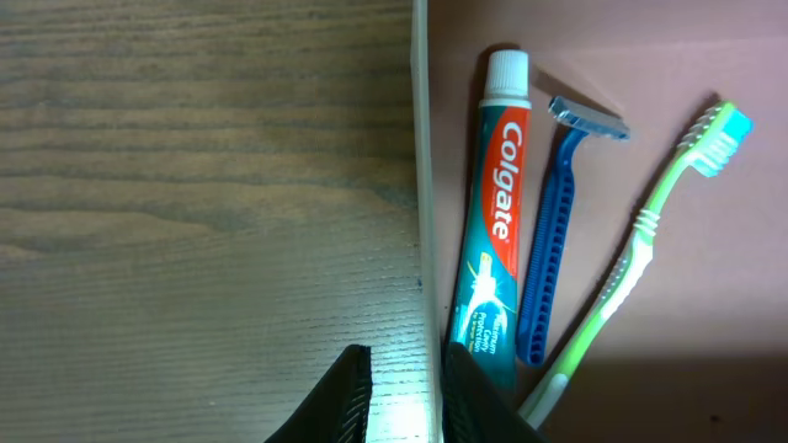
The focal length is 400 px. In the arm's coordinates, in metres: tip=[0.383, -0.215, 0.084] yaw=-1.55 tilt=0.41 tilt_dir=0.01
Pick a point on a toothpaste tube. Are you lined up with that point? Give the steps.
Toothpaste tube: at (485, 297)
Spot straight below the gripper: (394, 285)
Gap right in the picture ≈ 0.039 m
Gap up in the picture ≈ -0.002 m
Picture right, in the arm's axes = (cos(yaw), sin(yaw)) = (cos(-1.55), sin(-1.55)) = (0.021, -1.000)
Picture up, in the arm's axes = (-sin(yaw), cos(yaw)) = (1.000, 0.021)
Move = gap right * picture right + gap up * picture up = 0.039 * (0.021, -1.000) + (-0.002) * (1.000, 0.021) = (-0.001, -0.039) m
New position = tip + move = (0.383, -0.215) + (-0.001, -0.039) = (0.382, -0.254) m
Length of the move = sqrt((-0.001)^2 + (-0.039)^2) = 0.039 m
Lined up (within 0.02 m)? 0.039 >= 0.02, so no
